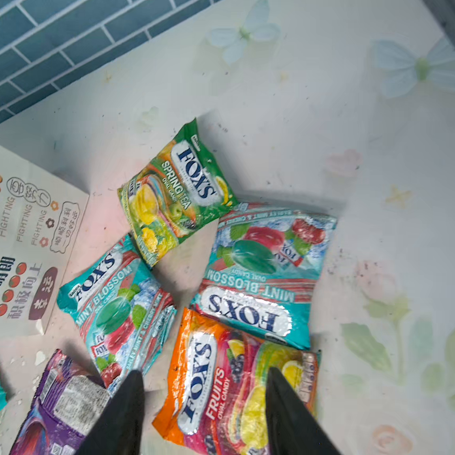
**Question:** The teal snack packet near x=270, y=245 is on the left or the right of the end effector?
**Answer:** Right.

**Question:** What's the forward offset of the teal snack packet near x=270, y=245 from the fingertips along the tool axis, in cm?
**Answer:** ~18.9 centimeters.

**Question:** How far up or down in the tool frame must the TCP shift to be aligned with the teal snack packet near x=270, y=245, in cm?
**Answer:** Down: 5.8 centimeters.

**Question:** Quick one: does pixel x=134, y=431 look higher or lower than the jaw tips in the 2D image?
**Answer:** Lower.

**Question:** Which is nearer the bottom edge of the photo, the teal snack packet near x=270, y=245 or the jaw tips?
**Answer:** The jaw tips.

